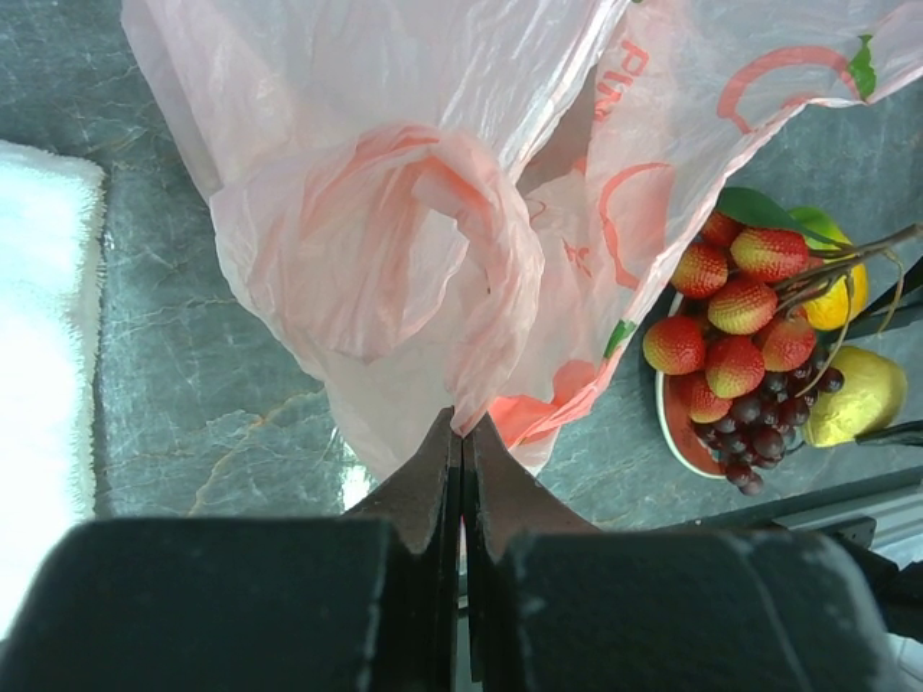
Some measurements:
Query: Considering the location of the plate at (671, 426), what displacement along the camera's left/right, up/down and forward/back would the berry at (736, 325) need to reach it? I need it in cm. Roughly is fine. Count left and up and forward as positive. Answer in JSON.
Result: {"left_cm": 2, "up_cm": -7, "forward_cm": 7}
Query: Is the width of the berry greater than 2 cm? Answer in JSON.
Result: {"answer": true}
